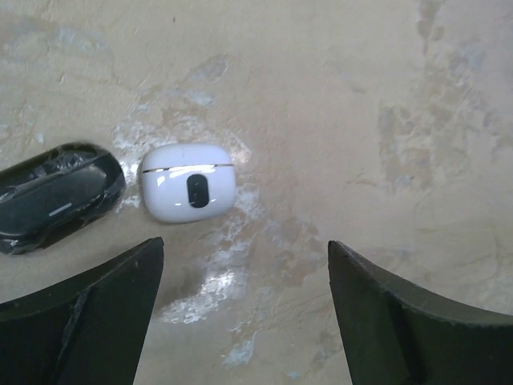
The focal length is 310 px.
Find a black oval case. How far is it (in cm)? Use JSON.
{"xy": [52, 196], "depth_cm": 14.0}
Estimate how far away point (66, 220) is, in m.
0.143
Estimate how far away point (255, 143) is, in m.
0.218
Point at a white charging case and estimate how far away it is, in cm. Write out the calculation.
Location: (188, 183)
Edges: (142, 186), (235, 178)
Span in pixels = √((235 − 142)² + (186 − 178)²) = 93 px
Real span ≈ 5.2 cm
Distance = focal length × real span ÷ span in pixels = 310 × 5.2 ÷ 93 = 17.3 cm
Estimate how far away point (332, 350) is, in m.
0.241
